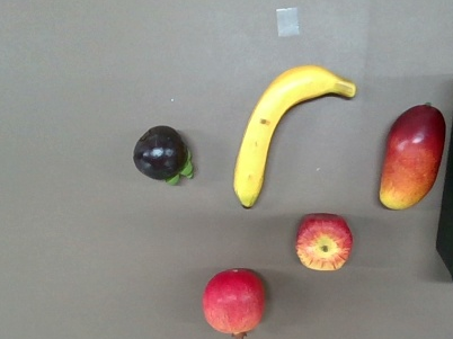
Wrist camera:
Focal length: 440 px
If the apple were slid sideways to the nearer side edge of the photo, which edge would it reach, right or left? -> Right
If the image were cropped to keep only x < width / 2, would the apple be cut out? -> Yes
Using top-left origin pixel coordinates, which of the apple or the banana has the maximum vertical coordinate? -> The apple
If the items were listed from top to bottom as they appear in the image, would the banana come after the apple? -> No
